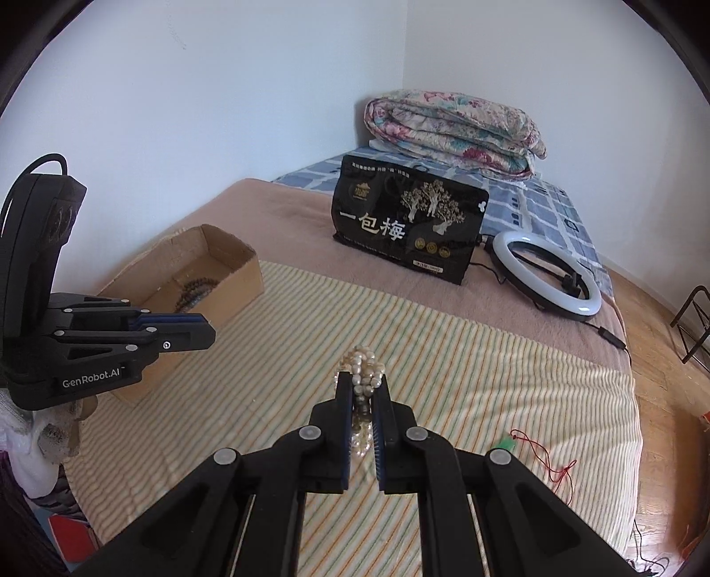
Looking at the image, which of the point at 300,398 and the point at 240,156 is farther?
the point at 240,156

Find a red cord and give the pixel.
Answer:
(548,467)

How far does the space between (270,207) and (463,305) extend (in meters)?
0.456

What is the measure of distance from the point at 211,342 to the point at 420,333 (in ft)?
0.777

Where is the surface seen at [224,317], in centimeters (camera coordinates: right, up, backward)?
(-16.8, -1.1, -32.0)

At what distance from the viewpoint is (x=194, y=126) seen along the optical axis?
17.69 inches

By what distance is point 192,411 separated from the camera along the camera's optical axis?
240 mm

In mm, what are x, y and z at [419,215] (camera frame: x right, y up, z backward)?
(94, 137, -381)

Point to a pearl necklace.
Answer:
[362,368]

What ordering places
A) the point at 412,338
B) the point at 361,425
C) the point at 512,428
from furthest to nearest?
the point at 412,338 → the point at 512,428 → the point at 361,425

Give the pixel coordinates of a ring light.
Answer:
(548, 275)

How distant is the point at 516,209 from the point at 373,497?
2.759ft

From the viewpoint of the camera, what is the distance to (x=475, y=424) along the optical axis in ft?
0.798

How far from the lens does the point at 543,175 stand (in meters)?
1.105

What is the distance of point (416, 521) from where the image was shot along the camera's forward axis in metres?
0.180

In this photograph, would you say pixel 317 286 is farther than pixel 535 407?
Yes

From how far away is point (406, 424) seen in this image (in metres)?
0.081

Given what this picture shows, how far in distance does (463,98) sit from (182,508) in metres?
1.206

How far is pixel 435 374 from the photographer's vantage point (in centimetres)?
28.6

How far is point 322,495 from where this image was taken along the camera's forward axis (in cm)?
19.6
